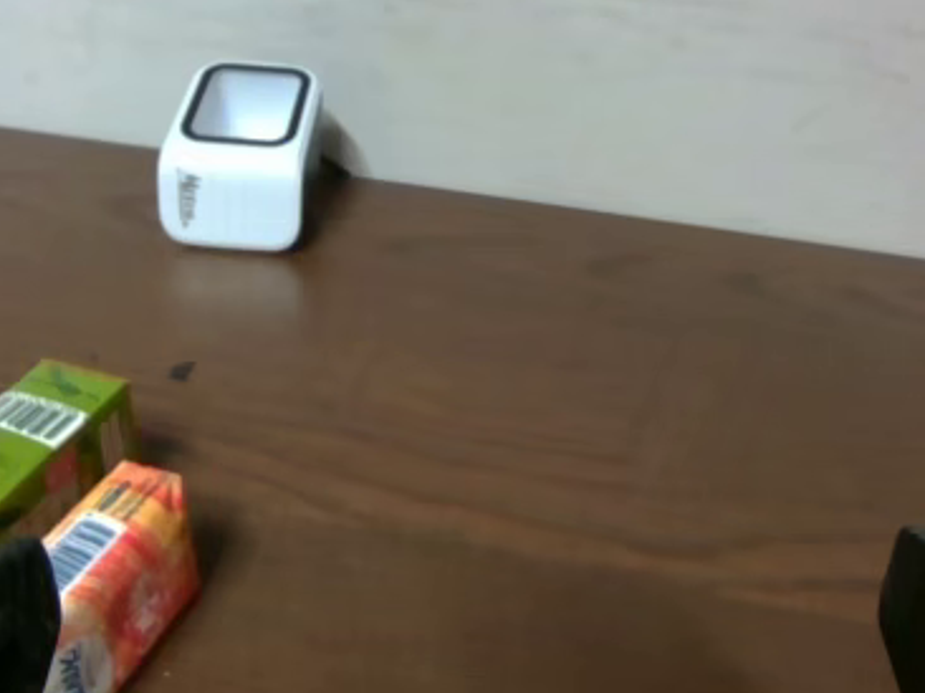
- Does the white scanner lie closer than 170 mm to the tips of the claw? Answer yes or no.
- No.
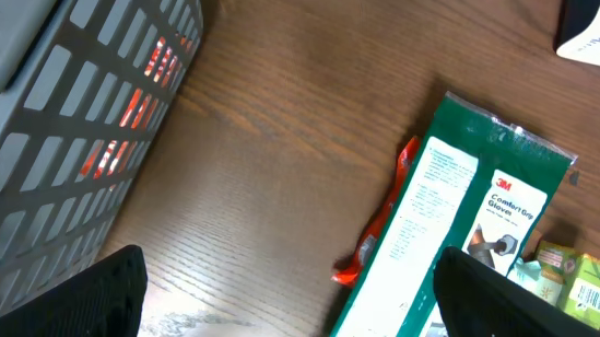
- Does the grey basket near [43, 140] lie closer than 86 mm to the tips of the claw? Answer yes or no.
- No.
